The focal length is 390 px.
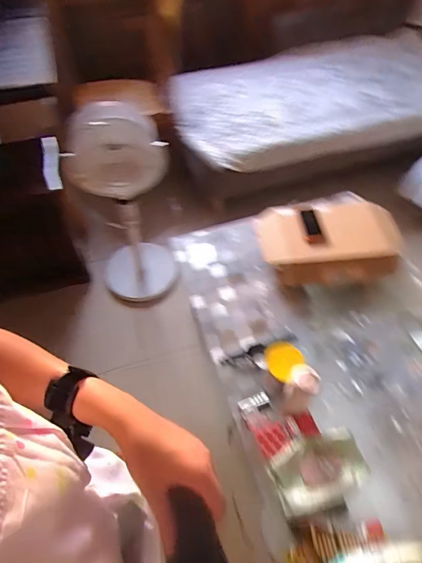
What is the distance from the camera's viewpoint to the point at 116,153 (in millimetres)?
1116

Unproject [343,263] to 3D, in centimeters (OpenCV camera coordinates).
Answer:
(41.0, -5.7, 119.8)

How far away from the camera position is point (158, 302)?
1.579 m

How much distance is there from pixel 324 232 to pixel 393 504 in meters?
0.770

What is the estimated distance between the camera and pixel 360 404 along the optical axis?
3.387 ft

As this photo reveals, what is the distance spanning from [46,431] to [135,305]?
129.7 cm

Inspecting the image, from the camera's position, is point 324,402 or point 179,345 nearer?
point 324,402

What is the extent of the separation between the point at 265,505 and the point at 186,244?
0.826 meters

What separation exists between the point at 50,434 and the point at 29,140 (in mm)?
1457

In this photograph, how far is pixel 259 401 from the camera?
0.996 metres

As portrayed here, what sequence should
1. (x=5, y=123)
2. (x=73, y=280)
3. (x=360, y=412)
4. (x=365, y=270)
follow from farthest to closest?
(x=73, y=280), (x=5, y=123), (x=365, y=270), (x=360, y=412)

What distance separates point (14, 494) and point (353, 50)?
2.319m

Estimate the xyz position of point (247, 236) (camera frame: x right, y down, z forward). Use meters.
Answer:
(0.126, -0.158, 1.350)

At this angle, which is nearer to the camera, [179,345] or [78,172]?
[78,172]

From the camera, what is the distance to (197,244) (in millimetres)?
1340

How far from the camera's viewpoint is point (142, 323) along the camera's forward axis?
1557 mm

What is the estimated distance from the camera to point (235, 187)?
1.763 metres

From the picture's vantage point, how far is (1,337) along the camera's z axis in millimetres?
437

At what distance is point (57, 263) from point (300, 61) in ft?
4.966

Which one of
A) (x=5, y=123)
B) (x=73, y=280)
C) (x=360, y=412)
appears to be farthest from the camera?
(x=73, y=280)

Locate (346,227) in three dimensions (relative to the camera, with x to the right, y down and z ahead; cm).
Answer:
(44.2, -17.5, 125.9)

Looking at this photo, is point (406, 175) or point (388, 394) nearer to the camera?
point (388, 394)

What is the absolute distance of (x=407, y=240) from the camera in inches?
73.36
